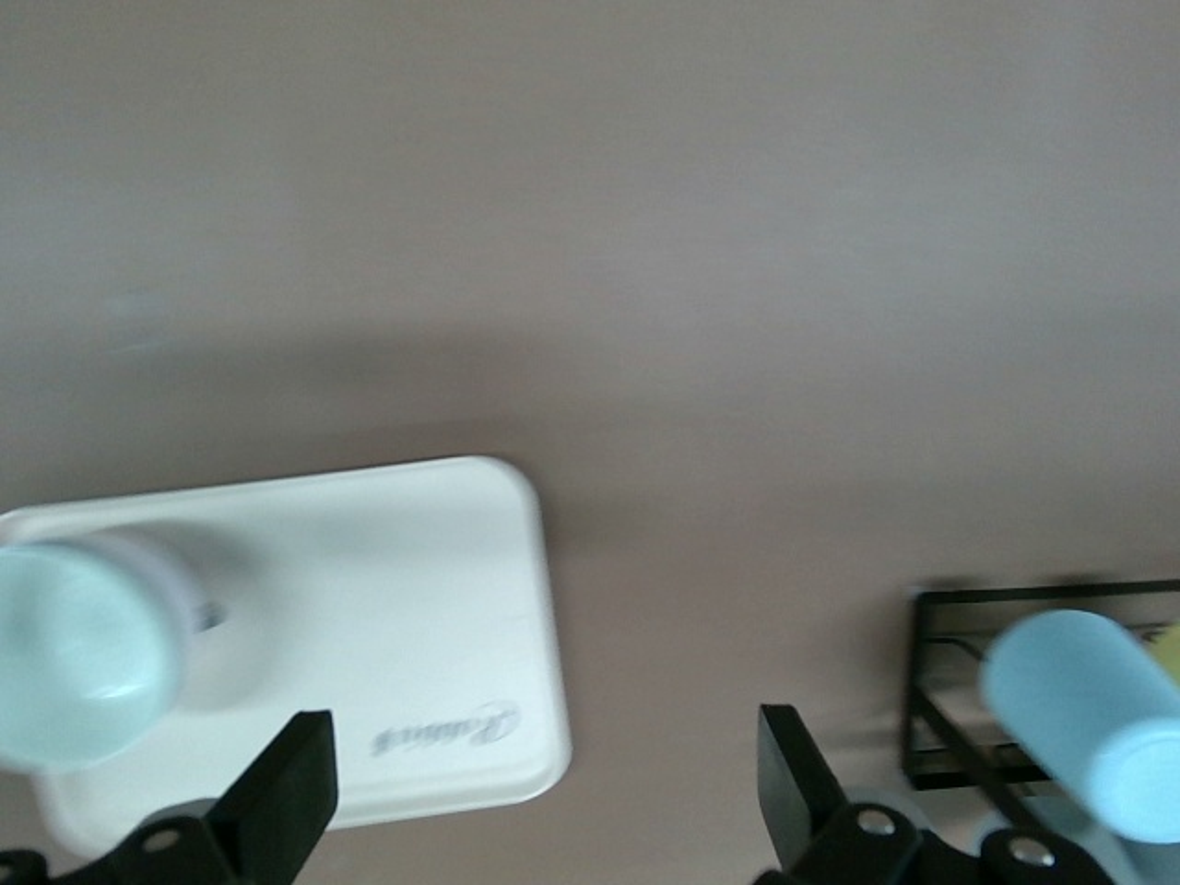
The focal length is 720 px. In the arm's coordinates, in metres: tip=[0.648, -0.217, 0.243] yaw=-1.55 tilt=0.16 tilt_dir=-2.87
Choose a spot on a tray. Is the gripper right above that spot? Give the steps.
Tray: pixel (367, 627)
Going straight down, the gripper lands at: (559, 455)
Offset right in the picture ≈ -0.115 m
Offset up in the picture ≈ -0.101 m
Picture right, in the arm's axes = (cos(yaw), sin(yaw)) = (cos(-1.55), sin(-1.55)) = (0.021, -1.000)
Picture up, in the arm's axes = (-sin(yaw), cos(yaw)) = (1.000, 0.021)
Move = offset right × picture right + offset up × picture up = -0.115 × (0.021, -1.000) + (-0.101) × (1.000, 0.021) = (-0.103, 0.113) m
New position = tip + move = (0.648, -0.217) + (-0.103, 0.113) = (0.545, -0.104) m
Distance to move = √((-0.103)² + 0.113²) = 0.153 m
Lined up (within 0.02 m)? 0.153 ≥ 0.02, so no
